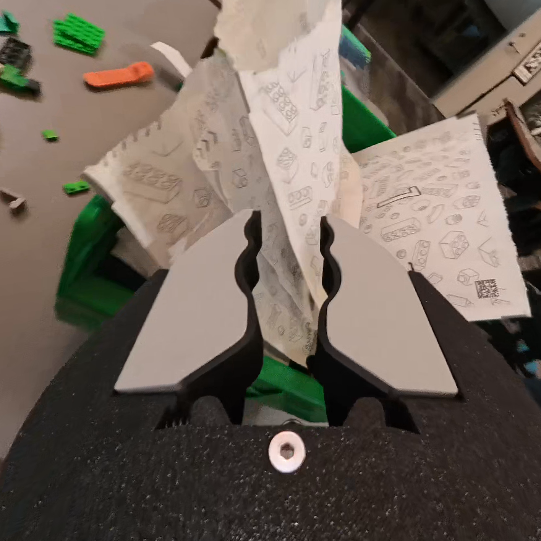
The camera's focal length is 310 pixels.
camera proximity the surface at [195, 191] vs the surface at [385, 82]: surface at [195, 191]
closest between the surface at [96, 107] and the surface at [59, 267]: surface at [59, 267]
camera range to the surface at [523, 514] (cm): 4.7
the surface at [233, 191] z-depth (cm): 15.2
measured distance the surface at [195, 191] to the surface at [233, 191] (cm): 2.4
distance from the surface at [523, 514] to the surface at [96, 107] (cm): 36.8
